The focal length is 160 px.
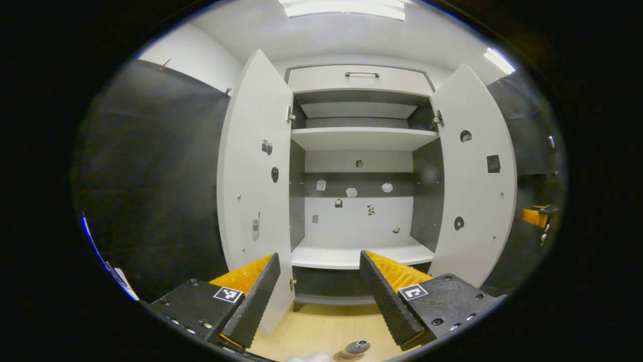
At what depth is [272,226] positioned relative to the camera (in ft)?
1.062

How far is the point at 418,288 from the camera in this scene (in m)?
0.061

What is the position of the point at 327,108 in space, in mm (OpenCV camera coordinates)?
(26, -332, 571)

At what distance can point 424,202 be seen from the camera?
1.683 ft

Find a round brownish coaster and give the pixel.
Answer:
(343, 356)

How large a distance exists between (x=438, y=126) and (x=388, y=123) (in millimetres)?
297

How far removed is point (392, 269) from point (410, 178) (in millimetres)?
635

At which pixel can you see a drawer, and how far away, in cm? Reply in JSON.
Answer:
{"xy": [359, 78], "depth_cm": 39.1}

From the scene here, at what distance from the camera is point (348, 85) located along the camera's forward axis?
0.396 m

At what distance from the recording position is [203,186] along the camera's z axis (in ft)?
2.434

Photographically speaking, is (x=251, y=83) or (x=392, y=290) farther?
(x=251, y=83)

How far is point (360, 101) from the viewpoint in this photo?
48.1 cm

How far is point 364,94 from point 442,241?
1.825ft

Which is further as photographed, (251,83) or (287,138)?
(287,138)

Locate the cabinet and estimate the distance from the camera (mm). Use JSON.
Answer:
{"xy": [351, 138], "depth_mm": 504}

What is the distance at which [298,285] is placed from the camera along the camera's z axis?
50.8 cm

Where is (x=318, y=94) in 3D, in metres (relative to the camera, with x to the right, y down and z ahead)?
(-0.009, -0.319, 0.441)

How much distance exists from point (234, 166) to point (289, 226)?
0.274m

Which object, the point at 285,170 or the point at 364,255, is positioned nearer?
the point at 364,255

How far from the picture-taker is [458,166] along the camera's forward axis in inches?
11.42
